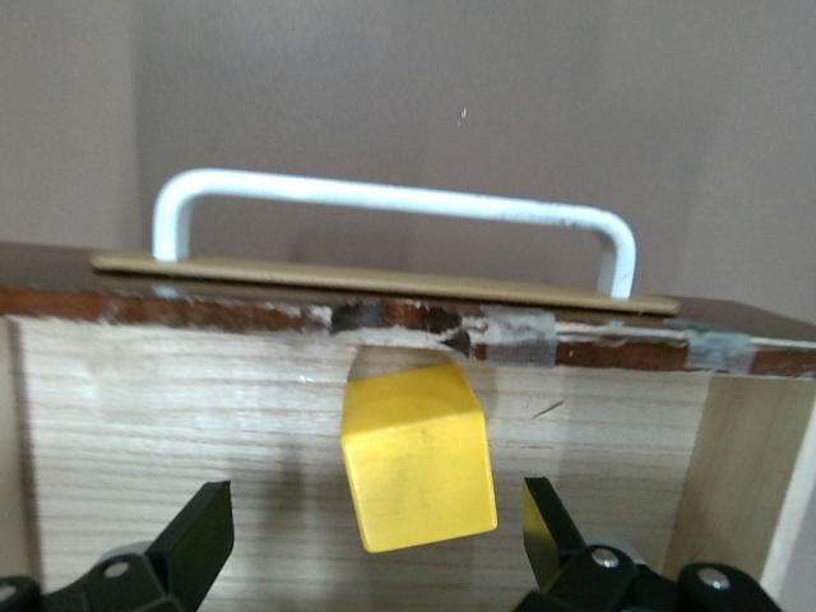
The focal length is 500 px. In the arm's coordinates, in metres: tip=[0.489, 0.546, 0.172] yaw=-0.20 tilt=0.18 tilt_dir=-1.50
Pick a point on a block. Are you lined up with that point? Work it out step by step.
Block: pixel (420, 455)
Spot straight below the gripper: (378, 482)
Gap right in the image ≈ 0.014 m
Gap up in the image ≈ 0.010 m
Image right, in the arm's axes = (cos(yaw), sin(yaw)) = (cos(-0.20), sin(-0.20)) = (0.980, -0.199)
Image up, in the arm's axes = (-sin(yaw), cos(yaw)) = (0.199, 0.980)
Move = gap right * image right + gap up * image up = 0.014 * (0.980, -0.199) + 0.010 * (0.199, 0.980) = (0.016, 0.007) m
New position = tip + move = (0.489, 0.546) + (0.016, 0.007) = (0.505, 0.553) m
Distance to move = sqrt(0.016^2 + 0.007^2) = 0.017 m
Lined up (within 0.02 m)? 0.017 < 0.02, so yes
